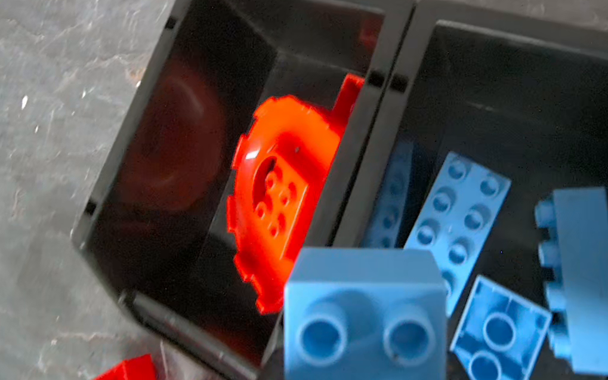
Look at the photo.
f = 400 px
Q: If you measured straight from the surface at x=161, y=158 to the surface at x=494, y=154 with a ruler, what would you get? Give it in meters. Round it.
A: 0.17m
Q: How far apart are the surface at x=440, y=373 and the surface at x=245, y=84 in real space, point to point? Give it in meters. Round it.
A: 0.20m
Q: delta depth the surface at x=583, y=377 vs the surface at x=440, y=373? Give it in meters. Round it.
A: 0.09m
